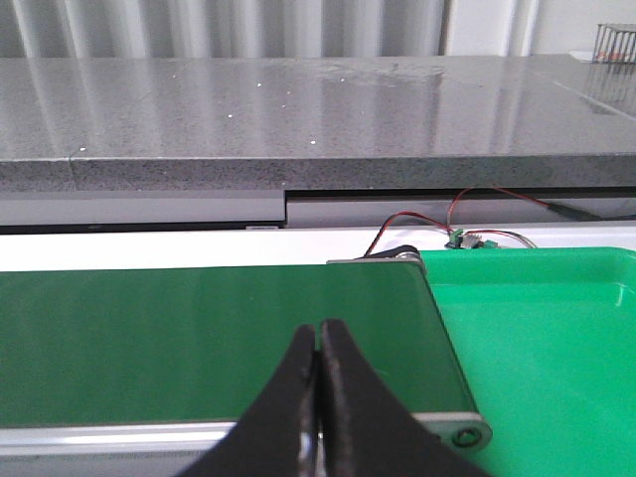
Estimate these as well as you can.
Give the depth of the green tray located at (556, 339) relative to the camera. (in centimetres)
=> 41.2 centimetres
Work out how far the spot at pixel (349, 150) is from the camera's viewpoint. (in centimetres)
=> 55.5 centimetres
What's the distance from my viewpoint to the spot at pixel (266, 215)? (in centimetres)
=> 59.3 centimetres
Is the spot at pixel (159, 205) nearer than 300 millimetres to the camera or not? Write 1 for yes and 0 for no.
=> 0
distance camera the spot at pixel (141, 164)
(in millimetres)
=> 531 millimetres
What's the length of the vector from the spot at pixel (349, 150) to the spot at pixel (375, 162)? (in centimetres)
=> 3.5 centimetres
